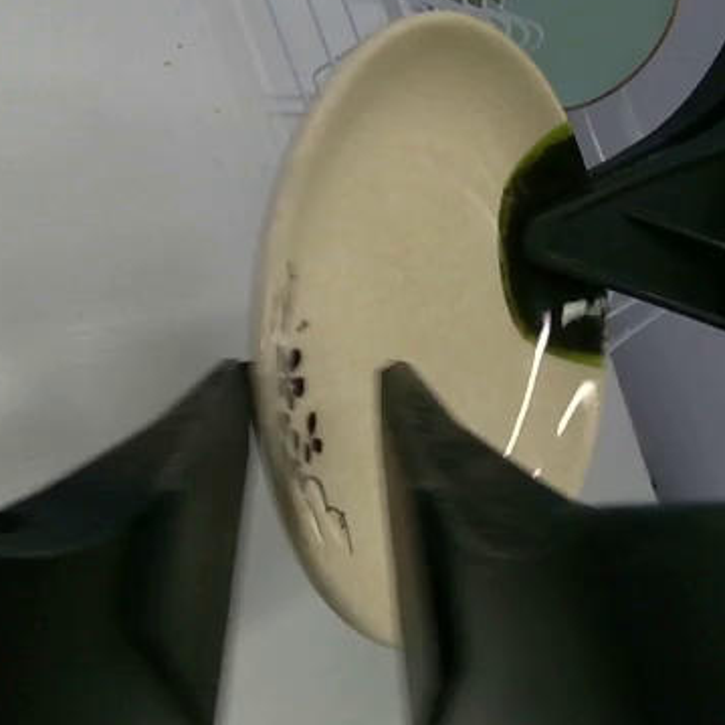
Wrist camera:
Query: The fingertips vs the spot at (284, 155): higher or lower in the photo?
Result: lower
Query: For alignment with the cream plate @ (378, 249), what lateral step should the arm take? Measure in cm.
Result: right by 1.4 cm
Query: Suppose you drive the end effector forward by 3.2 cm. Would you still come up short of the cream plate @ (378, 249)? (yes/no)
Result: yes
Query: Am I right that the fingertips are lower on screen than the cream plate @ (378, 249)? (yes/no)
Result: yes
